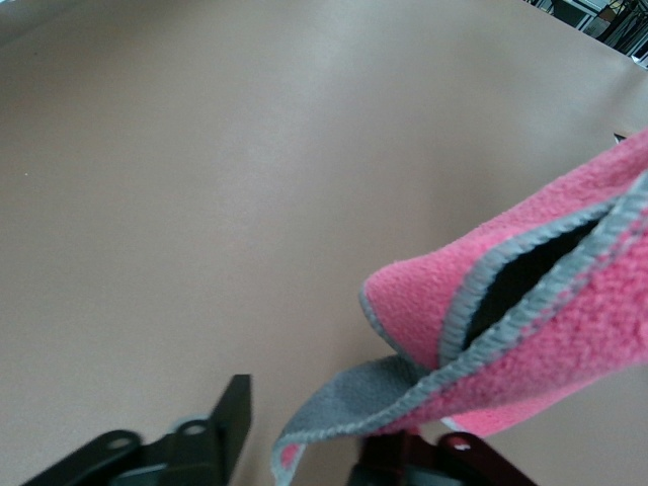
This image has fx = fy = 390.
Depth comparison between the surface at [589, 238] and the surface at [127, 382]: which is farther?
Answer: The surface at [127, 382].
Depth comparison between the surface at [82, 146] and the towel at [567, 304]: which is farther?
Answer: The surface at [82, 146].
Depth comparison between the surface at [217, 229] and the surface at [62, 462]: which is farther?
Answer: The surface at [217, 229].
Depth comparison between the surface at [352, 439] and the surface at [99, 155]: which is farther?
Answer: The surface at [99, 155].
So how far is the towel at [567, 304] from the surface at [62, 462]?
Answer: 12.8 cm.
